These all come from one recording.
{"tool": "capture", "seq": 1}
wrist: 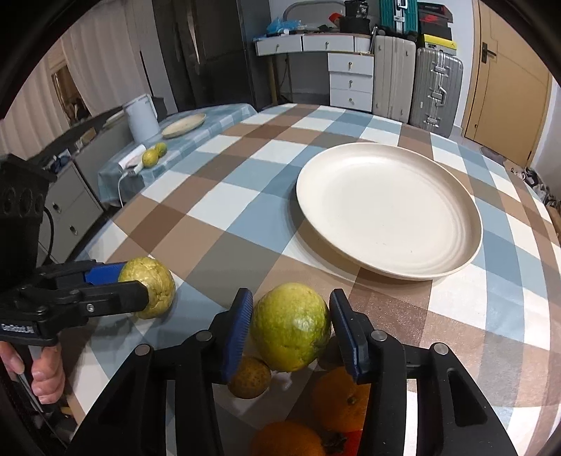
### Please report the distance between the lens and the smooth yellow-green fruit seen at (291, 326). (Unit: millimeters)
98 millimeters

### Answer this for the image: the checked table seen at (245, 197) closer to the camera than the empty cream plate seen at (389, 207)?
No

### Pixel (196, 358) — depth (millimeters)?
63 millimeters

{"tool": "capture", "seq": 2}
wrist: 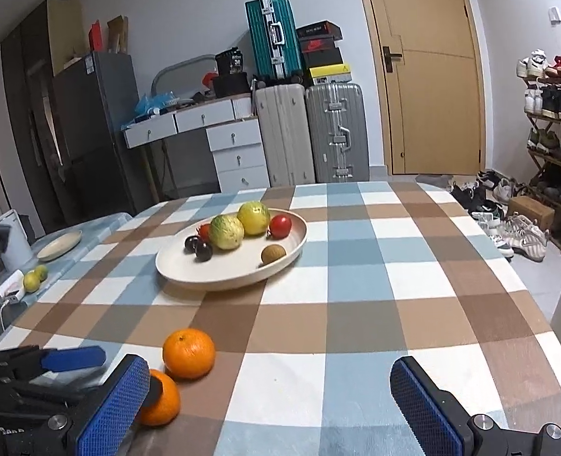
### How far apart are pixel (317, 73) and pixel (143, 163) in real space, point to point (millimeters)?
1466 millimeters

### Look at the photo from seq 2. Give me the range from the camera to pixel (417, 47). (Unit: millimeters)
1804 millimeters

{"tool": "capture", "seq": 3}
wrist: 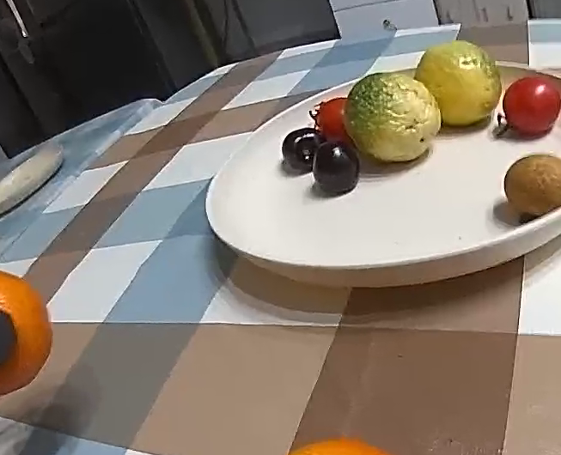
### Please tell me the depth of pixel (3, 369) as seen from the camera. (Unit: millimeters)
145 millimeters

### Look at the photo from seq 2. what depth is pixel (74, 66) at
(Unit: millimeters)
1589 millimeters

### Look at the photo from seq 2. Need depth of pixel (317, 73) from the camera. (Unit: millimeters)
1699 millimeters

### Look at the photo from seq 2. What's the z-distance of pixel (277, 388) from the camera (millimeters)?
185 millimeters

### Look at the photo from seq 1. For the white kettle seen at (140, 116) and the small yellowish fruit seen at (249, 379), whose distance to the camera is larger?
The white kettle

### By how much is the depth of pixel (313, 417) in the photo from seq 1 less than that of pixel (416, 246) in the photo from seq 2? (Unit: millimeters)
238 millimeters

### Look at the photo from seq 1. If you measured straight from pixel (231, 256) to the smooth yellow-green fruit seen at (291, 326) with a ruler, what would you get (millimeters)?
107 millimeters

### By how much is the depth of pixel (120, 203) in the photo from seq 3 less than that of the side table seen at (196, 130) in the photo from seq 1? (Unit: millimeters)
292 millimeters

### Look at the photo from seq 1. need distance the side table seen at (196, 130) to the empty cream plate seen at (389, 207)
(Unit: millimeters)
755 millimeters

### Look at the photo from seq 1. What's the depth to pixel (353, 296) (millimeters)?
154 millimeters

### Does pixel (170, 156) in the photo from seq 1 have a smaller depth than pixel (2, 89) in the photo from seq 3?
Yes

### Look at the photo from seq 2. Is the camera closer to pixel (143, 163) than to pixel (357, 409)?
No

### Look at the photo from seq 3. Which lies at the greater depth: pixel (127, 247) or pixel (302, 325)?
Pixel (127, 247)

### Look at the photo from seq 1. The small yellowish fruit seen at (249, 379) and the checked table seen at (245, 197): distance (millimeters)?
189 millimeters

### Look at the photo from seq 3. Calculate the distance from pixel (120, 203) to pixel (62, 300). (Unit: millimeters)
102 millimeters

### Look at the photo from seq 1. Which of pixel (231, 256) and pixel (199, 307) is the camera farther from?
Pixel (231, 256)

